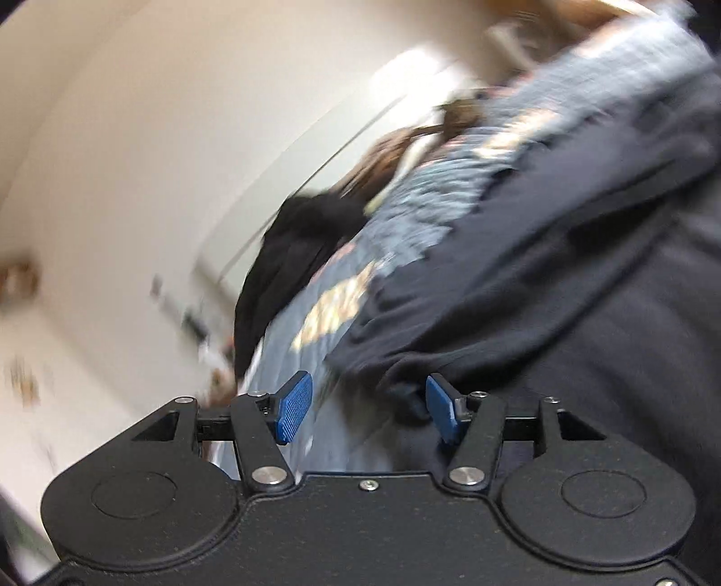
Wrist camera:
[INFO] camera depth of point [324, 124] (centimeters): 146.9
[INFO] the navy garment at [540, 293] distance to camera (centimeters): 20.8
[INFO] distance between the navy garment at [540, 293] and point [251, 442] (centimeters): 20.1
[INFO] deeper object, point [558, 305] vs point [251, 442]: point [558, 305]
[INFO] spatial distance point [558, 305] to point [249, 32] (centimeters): 200.4
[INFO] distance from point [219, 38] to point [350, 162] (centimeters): 109.4
